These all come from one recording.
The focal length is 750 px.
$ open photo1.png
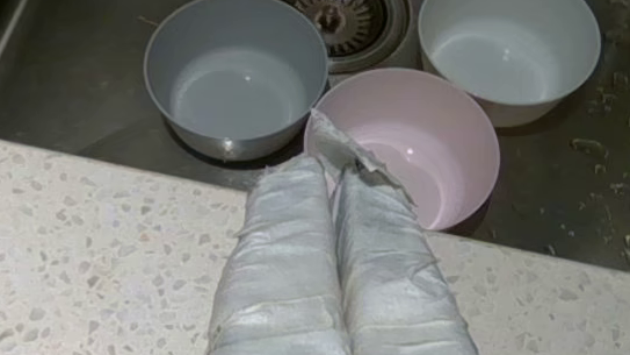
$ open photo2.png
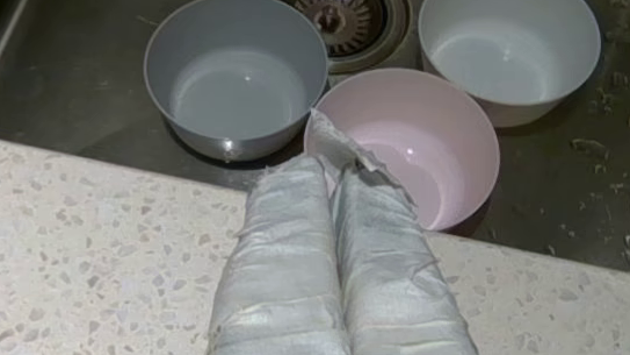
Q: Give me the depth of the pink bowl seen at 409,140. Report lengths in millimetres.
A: approx. 500 mm
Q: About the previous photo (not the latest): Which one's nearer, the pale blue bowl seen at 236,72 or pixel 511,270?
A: pixel 511,270
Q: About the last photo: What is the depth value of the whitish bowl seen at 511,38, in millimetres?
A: approx. 557 mm
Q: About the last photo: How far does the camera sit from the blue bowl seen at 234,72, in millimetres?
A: approx. 534 mm
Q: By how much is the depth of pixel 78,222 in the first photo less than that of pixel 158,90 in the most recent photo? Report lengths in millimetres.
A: 283 mm
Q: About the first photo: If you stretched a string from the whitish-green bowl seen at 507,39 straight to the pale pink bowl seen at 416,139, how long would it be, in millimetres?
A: approx. 118 mm
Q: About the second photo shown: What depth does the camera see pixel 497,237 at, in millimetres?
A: approx. 488 mm
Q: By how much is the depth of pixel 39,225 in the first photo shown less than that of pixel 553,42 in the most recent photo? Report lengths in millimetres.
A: 330 mm
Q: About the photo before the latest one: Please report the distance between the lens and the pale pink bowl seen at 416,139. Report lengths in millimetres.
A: approx. 498 mm
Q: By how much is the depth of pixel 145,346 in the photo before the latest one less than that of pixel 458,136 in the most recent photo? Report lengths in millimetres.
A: 286 mm
